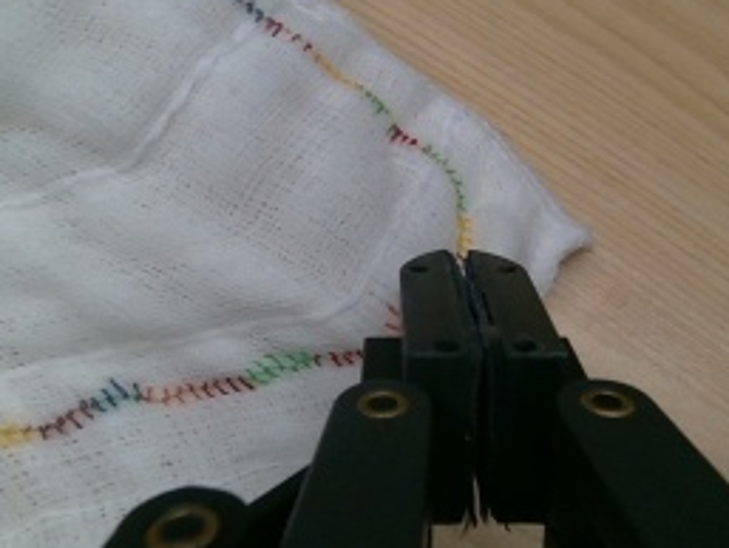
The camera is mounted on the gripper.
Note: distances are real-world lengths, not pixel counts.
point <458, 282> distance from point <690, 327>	7.7 cm.
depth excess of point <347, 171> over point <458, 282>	2.7 cm.
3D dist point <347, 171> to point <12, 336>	6.3 cm.
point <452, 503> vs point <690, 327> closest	Point <452, 503>.
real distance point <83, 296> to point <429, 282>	5.6 cm.
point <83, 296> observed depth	10.2 cm.
